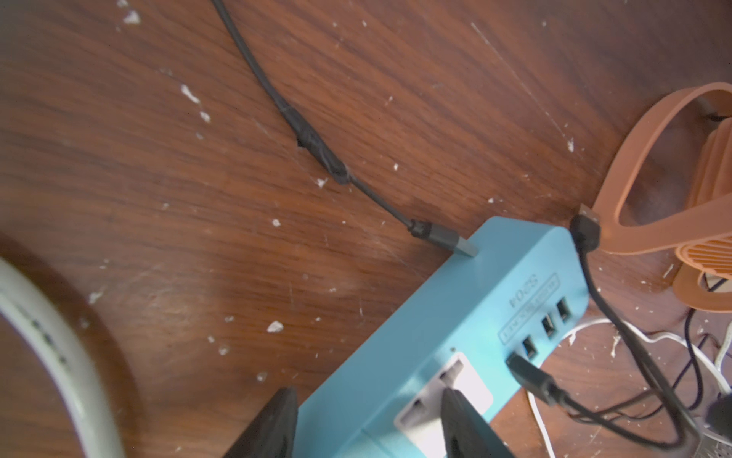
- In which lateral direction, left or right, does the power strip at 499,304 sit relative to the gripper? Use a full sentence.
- For alignment with the power strip at 499,304, the direction of travel is right.
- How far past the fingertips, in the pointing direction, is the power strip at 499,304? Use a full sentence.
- The power strip at 499,304 lies ahead of the gripper tips, along the gripper axis, by 1.5 cm.
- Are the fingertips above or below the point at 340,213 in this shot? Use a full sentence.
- The fingertips appear below the point at 340,213 in the shot.
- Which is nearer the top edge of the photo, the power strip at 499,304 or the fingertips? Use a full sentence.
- The power strip at 499,304 is closer to the top edge than the fingertips.
